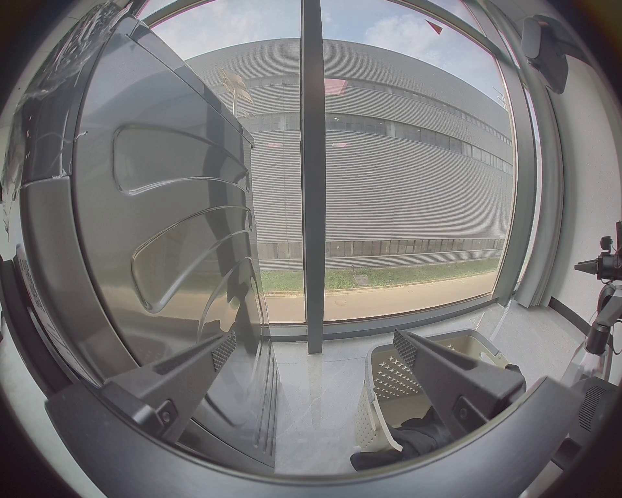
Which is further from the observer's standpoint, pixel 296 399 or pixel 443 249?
pixel 443 249

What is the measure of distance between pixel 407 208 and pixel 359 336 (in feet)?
2.241

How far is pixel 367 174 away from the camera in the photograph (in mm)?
649

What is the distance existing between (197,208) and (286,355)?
76.6 cm

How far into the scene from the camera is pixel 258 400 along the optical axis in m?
0.276

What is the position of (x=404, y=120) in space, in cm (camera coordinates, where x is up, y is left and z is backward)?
(56.9, -41.8, -57.5)

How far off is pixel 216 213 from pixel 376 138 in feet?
2.311

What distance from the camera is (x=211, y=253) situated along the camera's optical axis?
0.180m

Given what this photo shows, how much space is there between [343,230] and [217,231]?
58.5 centimetres

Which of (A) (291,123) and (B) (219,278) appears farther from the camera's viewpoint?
(A) (291,123)

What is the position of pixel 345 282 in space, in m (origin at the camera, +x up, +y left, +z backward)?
(-0.165, -0.172, -0.802)

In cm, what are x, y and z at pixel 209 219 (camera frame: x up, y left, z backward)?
(3.4, 11.8, -17.8)

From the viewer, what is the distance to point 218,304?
0.187 meters

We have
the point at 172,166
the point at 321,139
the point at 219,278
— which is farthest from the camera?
the point at 321,139

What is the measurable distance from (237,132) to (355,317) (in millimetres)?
944

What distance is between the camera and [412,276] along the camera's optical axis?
826 mm

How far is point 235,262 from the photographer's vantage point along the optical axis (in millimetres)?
256

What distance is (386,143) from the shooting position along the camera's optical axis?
1.999 ft

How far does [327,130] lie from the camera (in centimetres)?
58.6

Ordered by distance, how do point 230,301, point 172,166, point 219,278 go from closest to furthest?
point 172,166
point 219,278
point 230,301

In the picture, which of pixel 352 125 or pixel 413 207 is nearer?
pixel 352 125

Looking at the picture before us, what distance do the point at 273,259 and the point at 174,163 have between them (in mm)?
630

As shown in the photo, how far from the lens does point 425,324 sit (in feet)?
2.708
